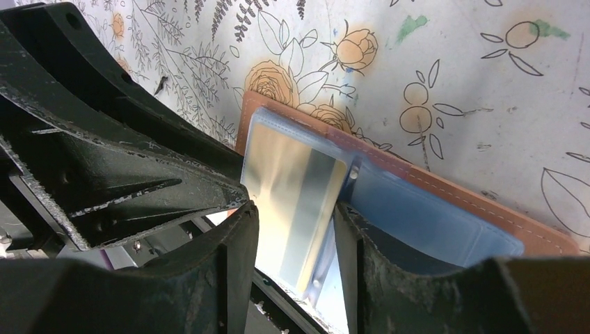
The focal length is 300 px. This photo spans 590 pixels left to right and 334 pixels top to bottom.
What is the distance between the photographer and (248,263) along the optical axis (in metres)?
0.117

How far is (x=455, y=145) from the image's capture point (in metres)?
0.113

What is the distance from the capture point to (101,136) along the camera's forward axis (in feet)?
0.391

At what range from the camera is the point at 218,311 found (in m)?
0.077

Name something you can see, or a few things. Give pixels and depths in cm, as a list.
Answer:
- credit cards (292, 188): 15.9 cm

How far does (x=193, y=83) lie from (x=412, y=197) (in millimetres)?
158

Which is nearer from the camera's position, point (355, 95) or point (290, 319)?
point (355, 95)

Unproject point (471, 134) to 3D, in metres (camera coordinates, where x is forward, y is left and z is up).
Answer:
(0.109, -0.063, 0.013)

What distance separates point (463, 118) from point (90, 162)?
0.155 m

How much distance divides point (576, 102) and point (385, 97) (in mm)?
60

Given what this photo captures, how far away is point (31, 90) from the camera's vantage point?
106 mm

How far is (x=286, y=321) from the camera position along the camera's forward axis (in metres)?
0.214

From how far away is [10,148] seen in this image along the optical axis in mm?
110

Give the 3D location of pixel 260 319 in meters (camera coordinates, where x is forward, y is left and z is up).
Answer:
(0.226, 0.028, -0.112)

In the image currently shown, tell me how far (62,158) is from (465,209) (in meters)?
0.169

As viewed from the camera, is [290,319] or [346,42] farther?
[290,319]

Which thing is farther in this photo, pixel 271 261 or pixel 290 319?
pixel 290 319

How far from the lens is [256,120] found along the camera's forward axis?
6.45 inches
